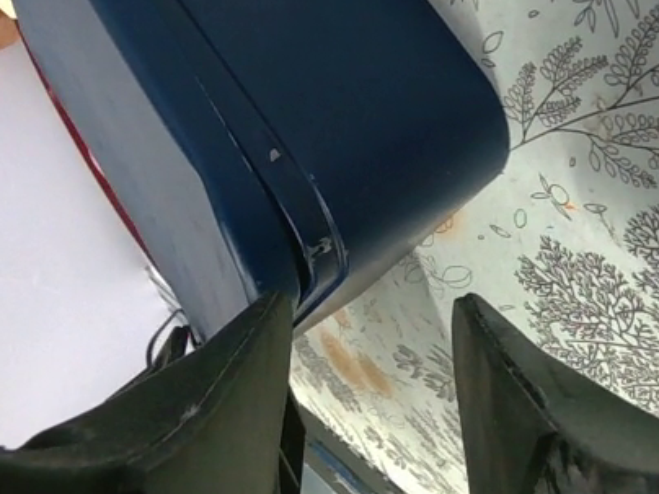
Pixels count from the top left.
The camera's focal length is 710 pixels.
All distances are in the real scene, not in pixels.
The vector from point [49, 181] to point [604, 178] has a length of 35 inches.
The Euclidean distance from point [470, 127] to point [41, 155] measures 34 inches.
Along the camera's viewing axis, point [292, 35] is 6 inches out.
